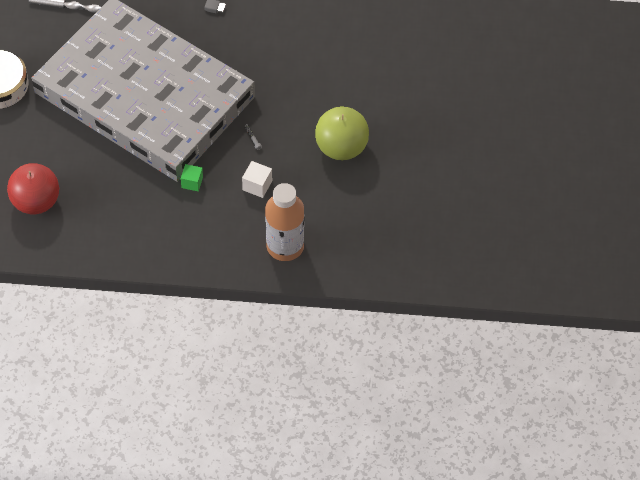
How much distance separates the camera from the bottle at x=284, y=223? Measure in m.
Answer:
2.51m
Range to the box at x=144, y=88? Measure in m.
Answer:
2.69m
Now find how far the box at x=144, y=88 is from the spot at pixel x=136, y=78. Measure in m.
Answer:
0.02m
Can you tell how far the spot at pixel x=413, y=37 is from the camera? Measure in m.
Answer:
2.79m
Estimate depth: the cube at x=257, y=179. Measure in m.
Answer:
2.62m
